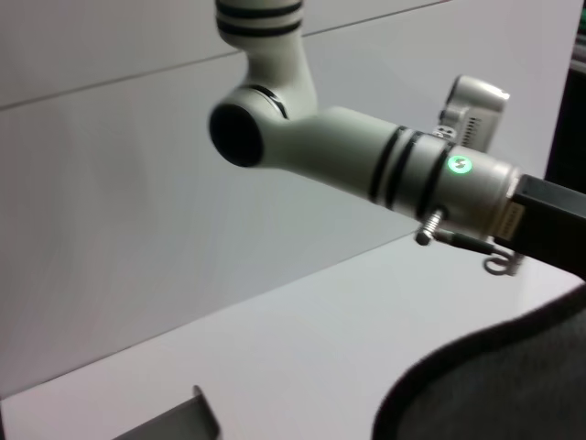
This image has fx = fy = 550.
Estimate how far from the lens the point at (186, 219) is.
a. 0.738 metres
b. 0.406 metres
a.
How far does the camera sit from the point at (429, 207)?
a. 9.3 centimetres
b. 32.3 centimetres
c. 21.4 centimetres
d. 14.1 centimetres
b.
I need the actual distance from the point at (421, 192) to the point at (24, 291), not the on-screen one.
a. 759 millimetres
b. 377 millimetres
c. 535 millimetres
c.
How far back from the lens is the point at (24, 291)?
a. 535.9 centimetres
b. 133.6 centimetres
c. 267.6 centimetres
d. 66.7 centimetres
d.
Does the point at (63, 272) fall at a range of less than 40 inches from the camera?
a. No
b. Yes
b.
